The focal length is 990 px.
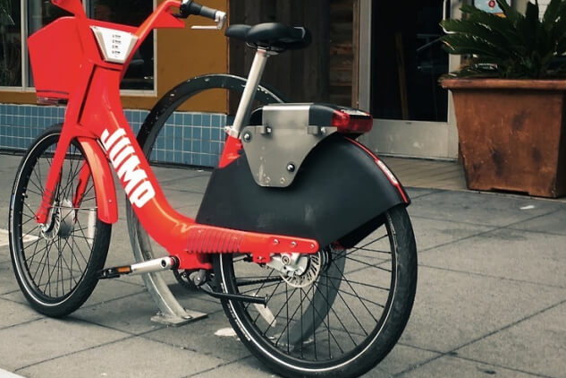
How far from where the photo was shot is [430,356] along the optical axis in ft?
12.7

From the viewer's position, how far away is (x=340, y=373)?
3.38 metres

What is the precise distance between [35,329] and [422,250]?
247cm

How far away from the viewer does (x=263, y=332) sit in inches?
149

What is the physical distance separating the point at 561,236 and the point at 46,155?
325 centimetres

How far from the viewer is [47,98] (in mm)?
4400

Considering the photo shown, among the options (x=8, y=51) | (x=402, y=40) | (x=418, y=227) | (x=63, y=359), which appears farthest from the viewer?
(x=8, y=51)

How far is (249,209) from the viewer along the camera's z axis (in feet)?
11.8

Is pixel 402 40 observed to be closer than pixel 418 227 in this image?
No

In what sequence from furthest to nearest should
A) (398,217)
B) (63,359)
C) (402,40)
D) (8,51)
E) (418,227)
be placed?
(8,51), (402,40), (418,227), (63,359), (398,217)

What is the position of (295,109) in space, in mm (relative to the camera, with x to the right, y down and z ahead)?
(43, -275, 3446)

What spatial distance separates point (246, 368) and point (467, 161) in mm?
4372

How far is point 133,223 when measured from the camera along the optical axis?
4354mm

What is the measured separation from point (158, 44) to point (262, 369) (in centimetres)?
631

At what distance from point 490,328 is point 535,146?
335 centimetres

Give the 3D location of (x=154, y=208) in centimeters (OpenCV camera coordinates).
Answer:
(-52, 8, 394)

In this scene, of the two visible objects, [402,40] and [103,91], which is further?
[402,40]

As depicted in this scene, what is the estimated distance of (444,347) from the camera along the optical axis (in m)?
3.98

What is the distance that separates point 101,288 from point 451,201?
325 centimetres

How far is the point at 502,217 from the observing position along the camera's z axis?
6789mm

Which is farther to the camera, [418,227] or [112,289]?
[418,227]

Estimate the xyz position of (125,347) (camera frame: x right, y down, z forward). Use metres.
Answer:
(-0.64, 0.64, 3.99)

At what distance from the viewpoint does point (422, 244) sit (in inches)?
236
